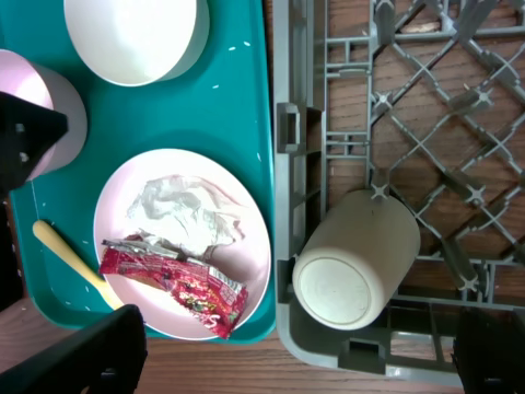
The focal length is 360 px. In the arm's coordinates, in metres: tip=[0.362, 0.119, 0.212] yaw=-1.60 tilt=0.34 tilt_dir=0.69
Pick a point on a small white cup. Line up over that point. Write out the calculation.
Small white cup: pixel (361, 250)
Spot straight below the gripper: (351, 206)
Gap right in the image: about 0.010 m
Gap up in the image: about -0.016 m
Image right, in the arm's axes = (cos(yaw), sin(yaw)) = (cos(-1.60), sin(-1.60)) = (-0.029, -1.000)
Image up, in the arm's axes = (-sin(yaw), cos(yaw)) = (1.000, -0.029)
Move = gap right * image right + gap up * image up = 0.010 * (-0.029, -1.000) + (-0.016) * (1.000, -0.029) = (-0.016, -0.010) m
Goal = tip + move = (0.362, 0.119) + (-0.016, -0.010) = (0.346, 0.109) m
Length of the move = sqrt((-0.016)^2 + (-0.010)^2) = 0.019 m
Lined up to begin with (within 0.02 m)? 0.019 < 0.02, so yes
